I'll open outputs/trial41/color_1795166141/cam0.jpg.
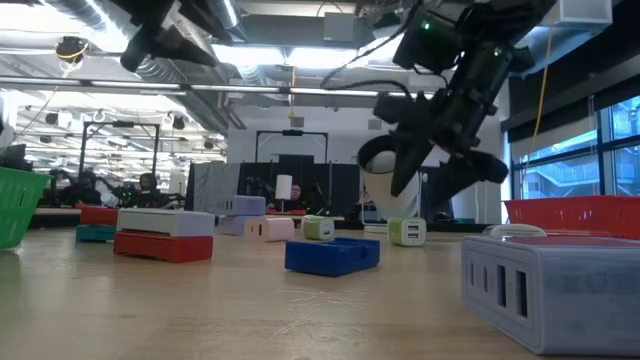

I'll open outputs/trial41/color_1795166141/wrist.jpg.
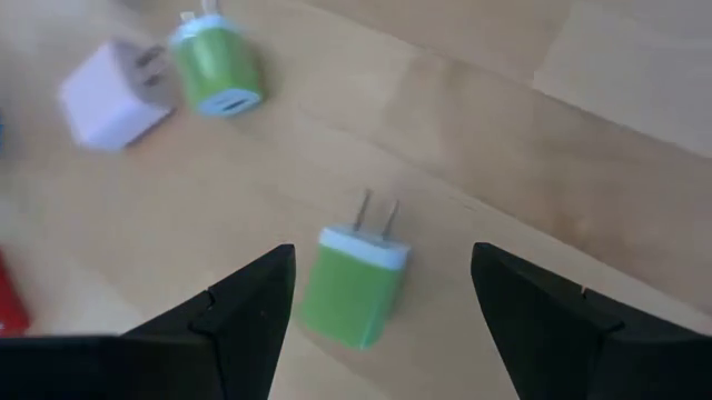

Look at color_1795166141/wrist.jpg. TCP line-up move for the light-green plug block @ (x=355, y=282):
1 centimeter left and 2 centimeters down
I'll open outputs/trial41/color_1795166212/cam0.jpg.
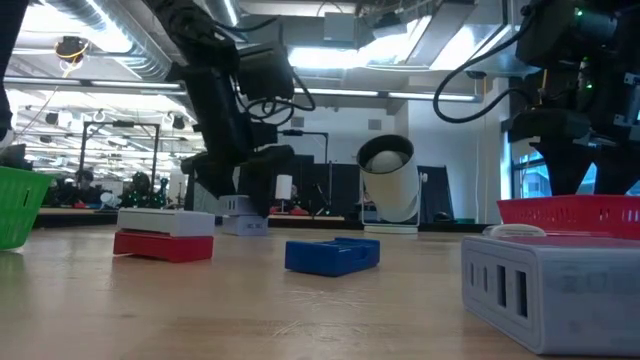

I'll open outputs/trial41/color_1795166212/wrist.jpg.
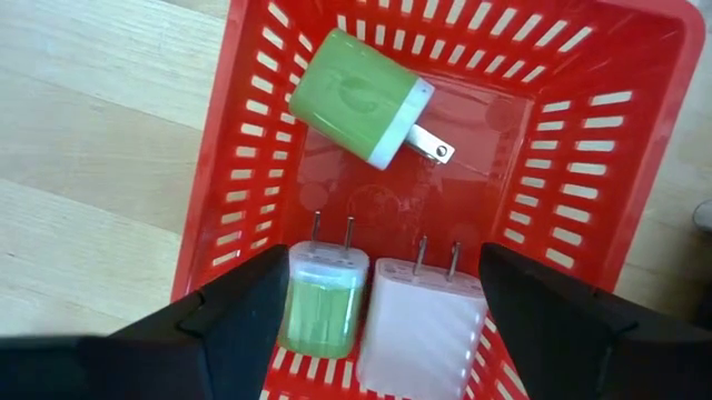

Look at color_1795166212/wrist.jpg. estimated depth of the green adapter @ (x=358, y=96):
11 centimeters
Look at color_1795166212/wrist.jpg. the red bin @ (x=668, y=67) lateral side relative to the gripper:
Right
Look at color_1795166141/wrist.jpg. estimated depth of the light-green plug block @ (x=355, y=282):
13 centimeters
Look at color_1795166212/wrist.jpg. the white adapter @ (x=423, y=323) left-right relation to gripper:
Right
